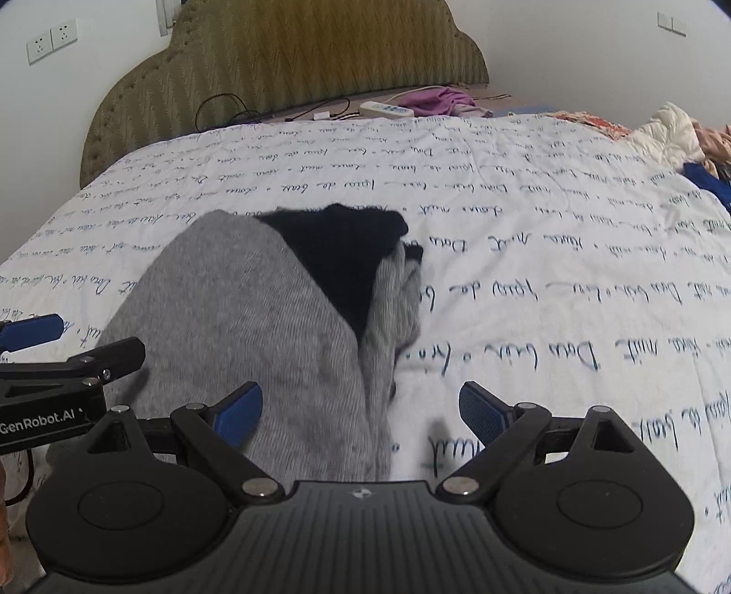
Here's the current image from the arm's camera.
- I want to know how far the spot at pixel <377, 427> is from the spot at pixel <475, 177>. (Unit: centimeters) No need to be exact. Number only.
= 37
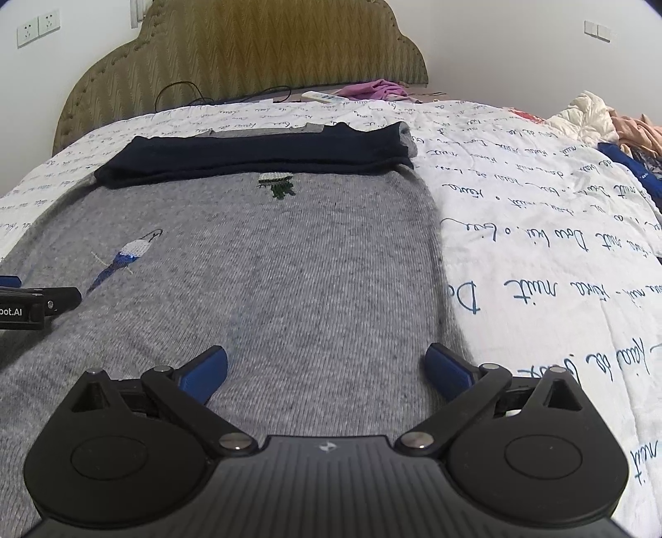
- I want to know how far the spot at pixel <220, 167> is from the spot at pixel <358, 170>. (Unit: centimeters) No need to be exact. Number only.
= 15
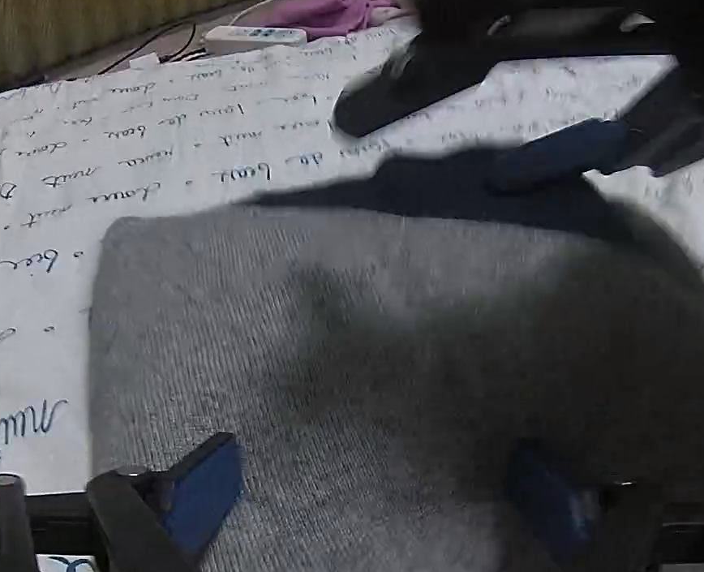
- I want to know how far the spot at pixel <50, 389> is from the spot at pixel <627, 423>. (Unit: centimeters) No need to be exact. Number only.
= 21
